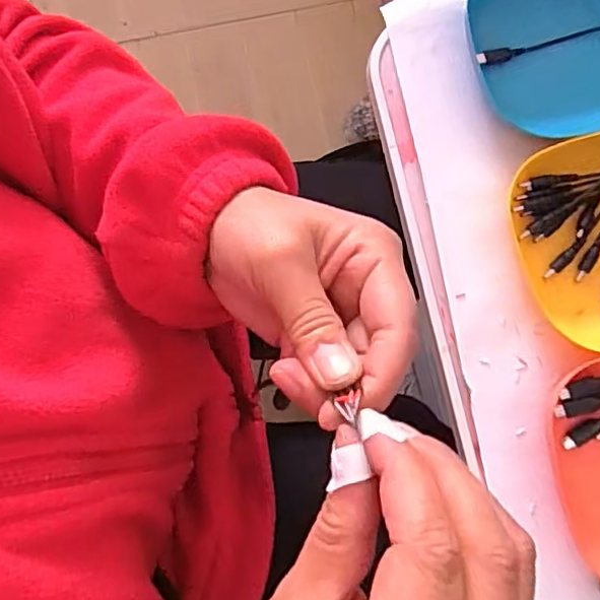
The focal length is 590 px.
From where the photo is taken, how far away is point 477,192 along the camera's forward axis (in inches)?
16.99

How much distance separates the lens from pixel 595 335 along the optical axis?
43.6 centimetres

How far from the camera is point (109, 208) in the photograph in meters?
0.269

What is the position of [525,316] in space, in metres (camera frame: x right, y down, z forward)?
(0.153, 0.005, 0.435)

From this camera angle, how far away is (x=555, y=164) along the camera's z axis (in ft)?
1.370

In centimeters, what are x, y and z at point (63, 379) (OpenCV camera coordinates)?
(-10.1, 3.1, 25.2)

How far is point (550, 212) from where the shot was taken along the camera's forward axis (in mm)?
425

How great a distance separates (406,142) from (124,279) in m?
0.248

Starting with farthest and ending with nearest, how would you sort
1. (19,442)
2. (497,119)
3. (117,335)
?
(497,119) > (117,335) > (19,442)

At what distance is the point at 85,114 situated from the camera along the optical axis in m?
0.294

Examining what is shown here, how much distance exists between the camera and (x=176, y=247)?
0.267 metres

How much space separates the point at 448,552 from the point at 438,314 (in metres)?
0.259

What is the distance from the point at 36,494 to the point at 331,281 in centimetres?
13.9

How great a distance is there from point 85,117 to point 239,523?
294 mm

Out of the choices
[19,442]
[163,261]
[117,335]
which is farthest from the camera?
[117,335]

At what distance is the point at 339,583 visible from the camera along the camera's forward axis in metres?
0.208

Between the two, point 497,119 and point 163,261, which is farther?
point 497,119

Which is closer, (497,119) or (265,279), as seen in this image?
(265,279)

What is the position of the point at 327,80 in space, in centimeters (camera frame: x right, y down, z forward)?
(4.7, -38.9, 99.5)

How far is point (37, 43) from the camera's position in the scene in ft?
0.992

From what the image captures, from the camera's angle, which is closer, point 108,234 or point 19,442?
point 19,442

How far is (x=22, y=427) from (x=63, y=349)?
4.1 centimetres
